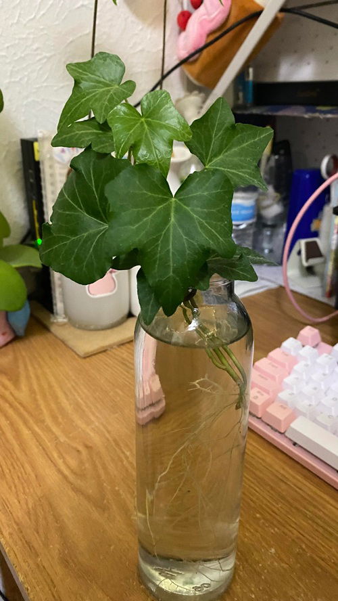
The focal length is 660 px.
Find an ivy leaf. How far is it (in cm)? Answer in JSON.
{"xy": [170, 226], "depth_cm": 34.8}
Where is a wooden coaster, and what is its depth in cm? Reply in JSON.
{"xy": [86, 336], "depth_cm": 79.2}
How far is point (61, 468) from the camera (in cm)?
55.9
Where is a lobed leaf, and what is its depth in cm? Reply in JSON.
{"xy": [229, 145], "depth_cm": 38.4}
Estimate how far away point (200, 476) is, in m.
0.44
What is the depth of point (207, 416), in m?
0.43
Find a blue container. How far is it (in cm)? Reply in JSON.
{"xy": [299, 199], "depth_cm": 96.2}
